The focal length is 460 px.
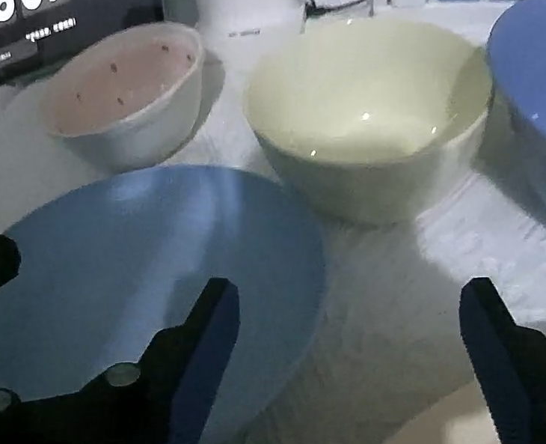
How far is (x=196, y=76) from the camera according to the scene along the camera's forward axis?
0.27 meters

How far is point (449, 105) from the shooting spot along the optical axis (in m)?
0.23

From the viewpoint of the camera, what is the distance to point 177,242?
241 mm

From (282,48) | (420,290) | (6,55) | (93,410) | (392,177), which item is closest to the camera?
(93,410)

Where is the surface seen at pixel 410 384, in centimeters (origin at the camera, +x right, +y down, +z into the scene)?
(5.4, 6.8, 17.6)

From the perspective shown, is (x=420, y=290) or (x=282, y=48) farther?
(x=282, y=48)

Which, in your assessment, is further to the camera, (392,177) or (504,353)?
(392,177)

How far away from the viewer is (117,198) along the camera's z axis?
249 millimetres

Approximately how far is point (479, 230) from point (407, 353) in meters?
0.07

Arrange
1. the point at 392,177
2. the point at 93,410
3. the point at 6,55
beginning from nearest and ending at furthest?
the point at 93,410, the point at 392,177, the point at 6,55

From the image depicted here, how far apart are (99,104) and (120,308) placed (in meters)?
0.17

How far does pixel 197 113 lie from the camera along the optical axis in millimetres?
294

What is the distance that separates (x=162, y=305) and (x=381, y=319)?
10.8cm

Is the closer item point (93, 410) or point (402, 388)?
point (93, 410)

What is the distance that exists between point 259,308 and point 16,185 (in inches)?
9.22

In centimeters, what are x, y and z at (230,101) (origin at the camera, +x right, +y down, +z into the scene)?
(-3.1, -8.5, 32.2)

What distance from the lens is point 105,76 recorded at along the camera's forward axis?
12.62 inches

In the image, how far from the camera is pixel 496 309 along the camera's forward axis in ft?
0.29

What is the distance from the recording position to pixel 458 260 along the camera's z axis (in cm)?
20.5

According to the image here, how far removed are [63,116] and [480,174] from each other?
0.887ft

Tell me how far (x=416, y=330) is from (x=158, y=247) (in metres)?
0.14

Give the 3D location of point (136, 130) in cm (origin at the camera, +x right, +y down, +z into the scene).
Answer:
(-7.8, -4.9, 24.8)

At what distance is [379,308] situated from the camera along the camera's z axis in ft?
0.66
